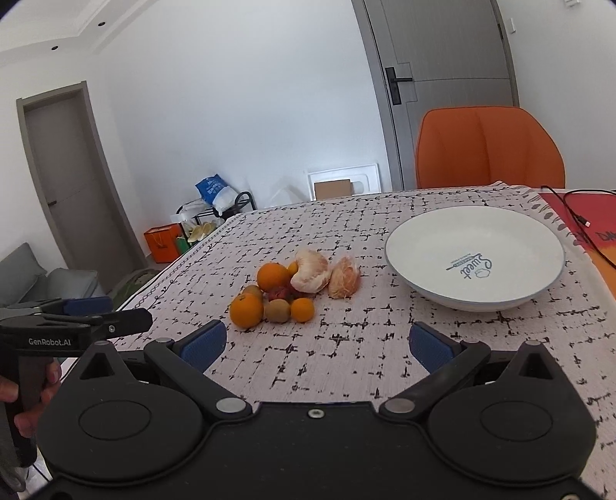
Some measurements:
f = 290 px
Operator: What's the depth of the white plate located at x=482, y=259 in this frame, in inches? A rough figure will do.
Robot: 12 in
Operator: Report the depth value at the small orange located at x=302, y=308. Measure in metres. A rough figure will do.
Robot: 0.29 m
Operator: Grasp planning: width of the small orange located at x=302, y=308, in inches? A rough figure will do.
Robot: 1 in
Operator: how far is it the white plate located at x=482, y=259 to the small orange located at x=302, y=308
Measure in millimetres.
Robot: 214 mm
